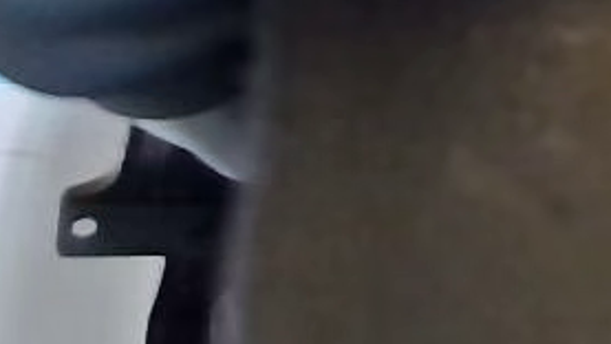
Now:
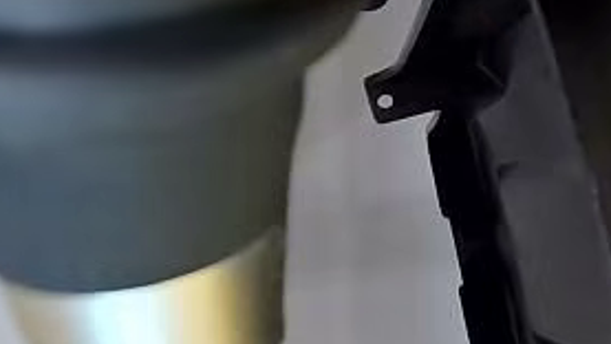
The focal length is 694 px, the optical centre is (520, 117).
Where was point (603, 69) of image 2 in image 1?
moved
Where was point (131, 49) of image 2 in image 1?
on the gripper
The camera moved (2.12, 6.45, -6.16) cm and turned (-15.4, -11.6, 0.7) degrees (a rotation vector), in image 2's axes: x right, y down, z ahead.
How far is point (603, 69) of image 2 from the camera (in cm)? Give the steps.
Match in image 1: it moved, so can't triangulate
Depth: about 9.5 cm
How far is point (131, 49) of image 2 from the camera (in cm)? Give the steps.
Match in image 1: it moves with the camera, so can't triangulate
Depth: about 5.0 cm
